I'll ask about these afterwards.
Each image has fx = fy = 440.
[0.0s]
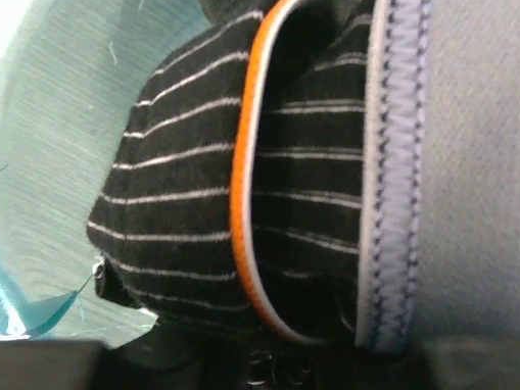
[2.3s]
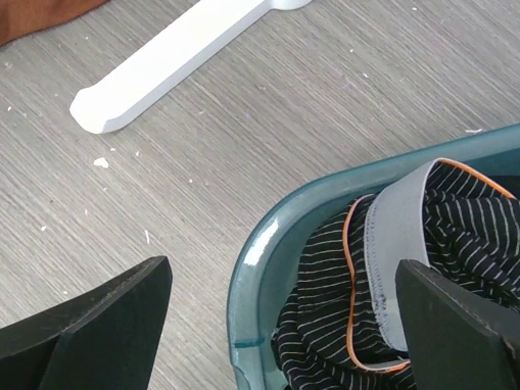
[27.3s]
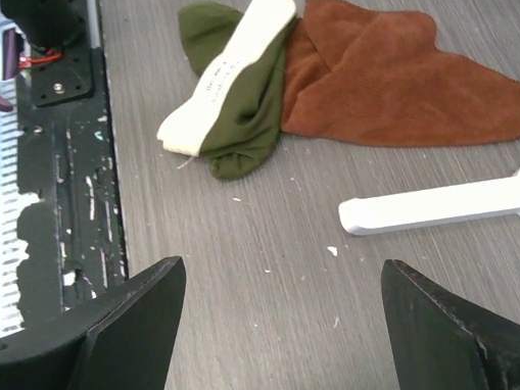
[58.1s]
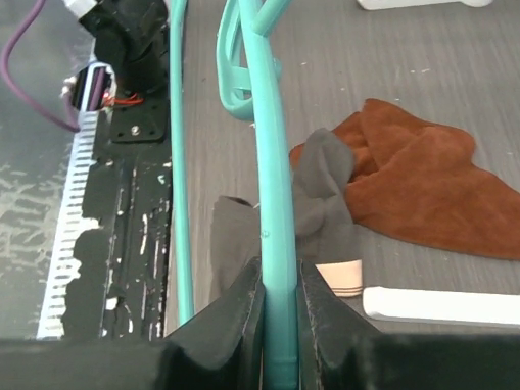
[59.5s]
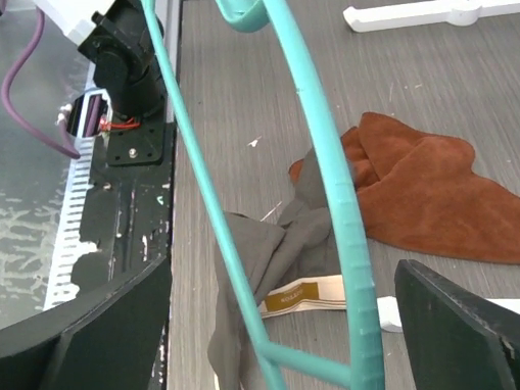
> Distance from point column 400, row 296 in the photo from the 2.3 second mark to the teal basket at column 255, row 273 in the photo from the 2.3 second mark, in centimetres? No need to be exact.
around 10 centimeters
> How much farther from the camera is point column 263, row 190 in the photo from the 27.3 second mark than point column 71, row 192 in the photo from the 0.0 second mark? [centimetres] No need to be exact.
25 centimeters
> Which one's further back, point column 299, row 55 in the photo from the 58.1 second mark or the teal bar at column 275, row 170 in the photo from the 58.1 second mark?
point column 299, row 55 in the photo from the 58.1 second mark
